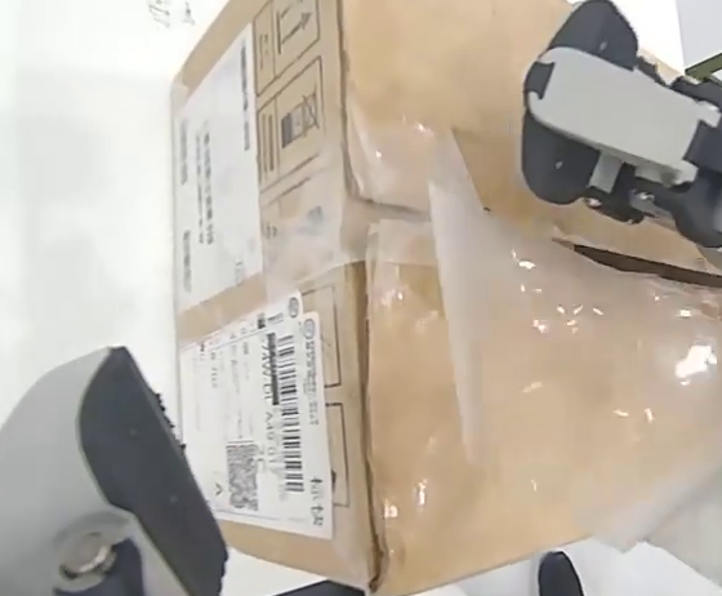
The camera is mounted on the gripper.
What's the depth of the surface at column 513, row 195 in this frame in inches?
9.8
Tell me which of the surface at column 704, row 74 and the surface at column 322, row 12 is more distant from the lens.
surface at column 704, row 74
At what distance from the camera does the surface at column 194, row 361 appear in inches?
12.0
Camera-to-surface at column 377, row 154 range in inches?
8.3
